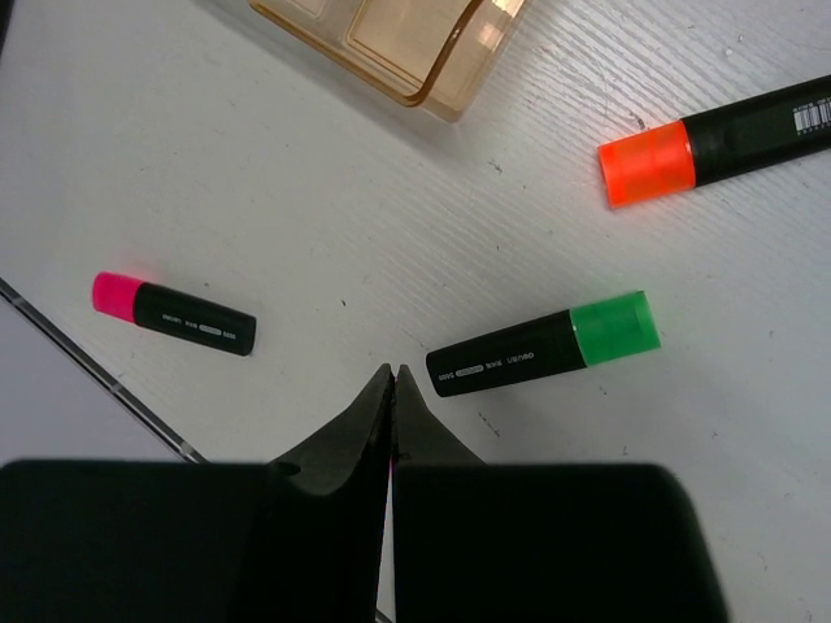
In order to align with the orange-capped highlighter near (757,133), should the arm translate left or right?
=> right
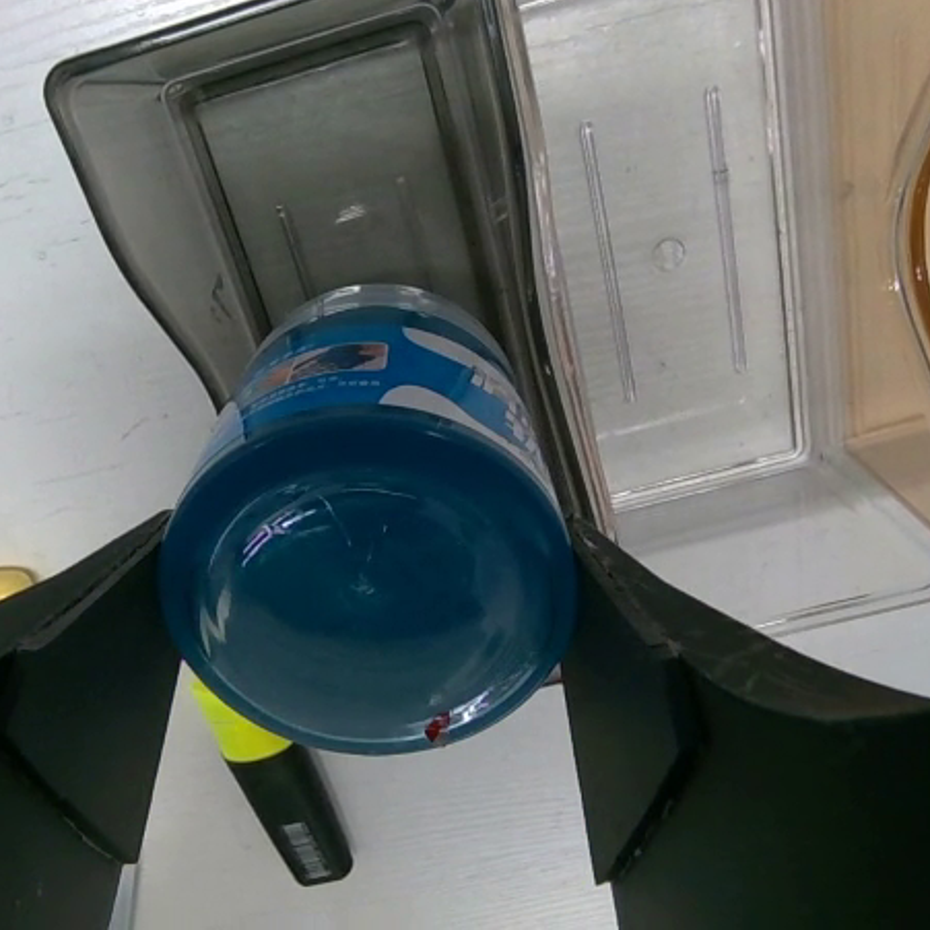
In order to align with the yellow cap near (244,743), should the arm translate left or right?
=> left
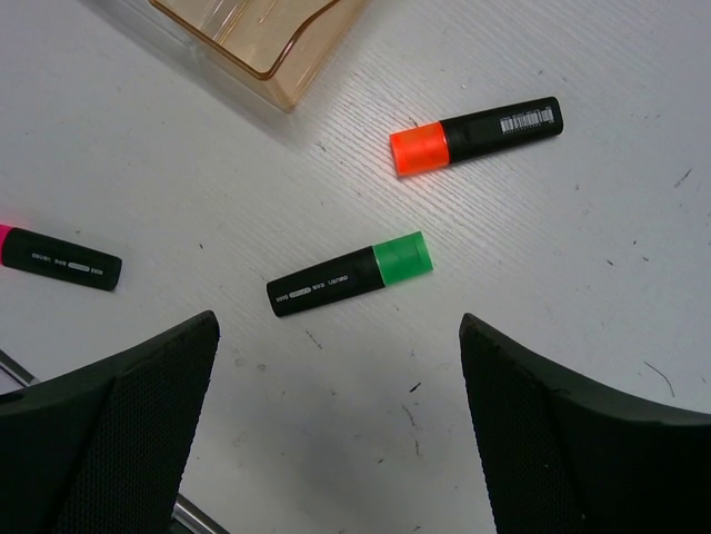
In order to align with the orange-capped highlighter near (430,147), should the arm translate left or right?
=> right
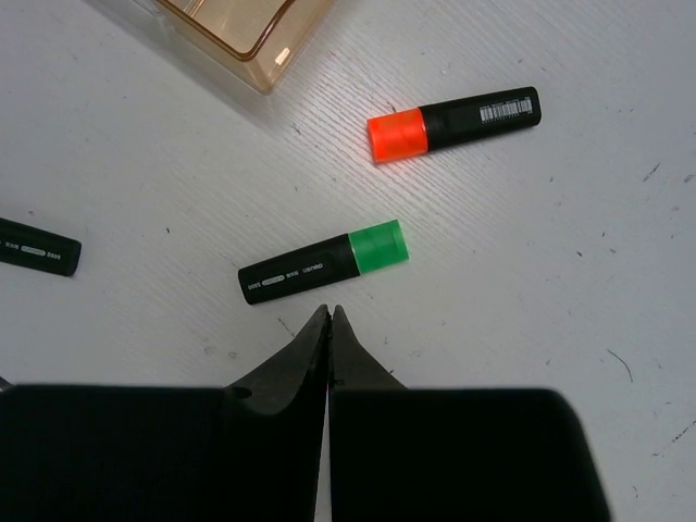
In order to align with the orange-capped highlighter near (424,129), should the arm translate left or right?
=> right
